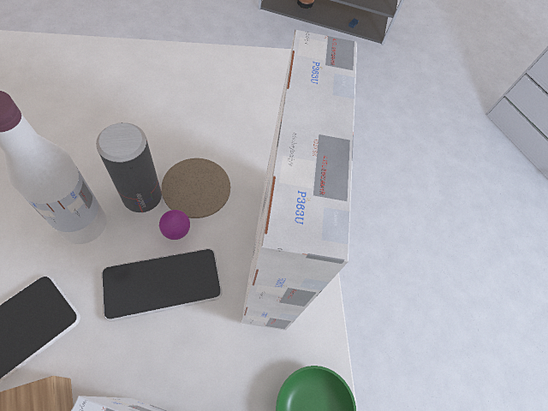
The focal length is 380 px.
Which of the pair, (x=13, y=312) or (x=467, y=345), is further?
(x=467, y=345)

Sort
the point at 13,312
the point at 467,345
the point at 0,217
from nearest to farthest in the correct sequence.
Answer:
the point at 13,312, the point at 0,217, the point at 467,345

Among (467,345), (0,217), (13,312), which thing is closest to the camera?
(13,312)

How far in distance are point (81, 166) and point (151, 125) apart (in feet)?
0.388

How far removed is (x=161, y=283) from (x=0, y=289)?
0.189 meters

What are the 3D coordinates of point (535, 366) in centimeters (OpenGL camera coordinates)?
(89.3, -55.1, -130.8)

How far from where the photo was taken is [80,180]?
421 millimetres

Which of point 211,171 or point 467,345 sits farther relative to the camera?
point 467,345

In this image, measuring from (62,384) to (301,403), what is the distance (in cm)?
26.0

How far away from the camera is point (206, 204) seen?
1.777 ft

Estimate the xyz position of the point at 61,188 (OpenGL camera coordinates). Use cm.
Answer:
(-21.6, 1.7, -38.9)

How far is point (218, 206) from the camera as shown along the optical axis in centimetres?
54.2

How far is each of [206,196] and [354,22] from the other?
1.777 meters

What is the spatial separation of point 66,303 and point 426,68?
1962 millimetres

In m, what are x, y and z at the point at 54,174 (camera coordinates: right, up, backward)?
(-0.215, 0.031, -0.375)

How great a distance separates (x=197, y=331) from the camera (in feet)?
1.531

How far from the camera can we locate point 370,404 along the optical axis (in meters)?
1.191

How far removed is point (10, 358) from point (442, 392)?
1.240 m

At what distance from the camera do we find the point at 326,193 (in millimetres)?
265

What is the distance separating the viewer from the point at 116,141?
0.418m

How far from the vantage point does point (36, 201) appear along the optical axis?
1.286 feet

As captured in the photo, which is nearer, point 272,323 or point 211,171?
point 272,323

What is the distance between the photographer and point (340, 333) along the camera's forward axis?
1.598 feet
